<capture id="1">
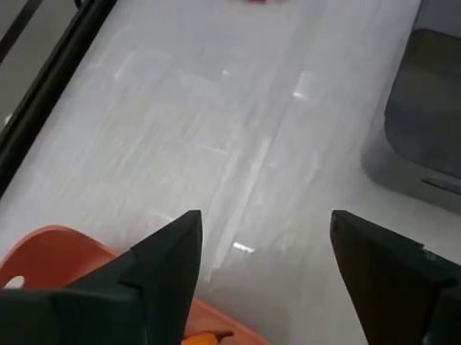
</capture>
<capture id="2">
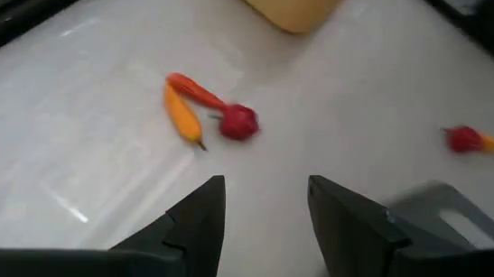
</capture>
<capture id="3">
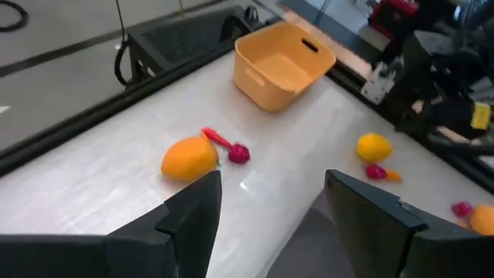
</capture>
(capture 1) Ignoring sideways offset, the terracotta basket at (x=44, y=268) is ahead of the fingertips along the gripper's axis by 10.0 centimetres.
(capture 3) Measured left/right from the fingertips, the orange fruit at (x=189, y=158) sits 8.9 centimetres left.
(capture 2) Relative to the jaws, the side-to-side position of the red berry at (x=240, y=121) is 1.1 centimetres left.
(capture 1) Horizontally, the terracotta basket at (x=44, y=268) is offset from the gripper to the left.
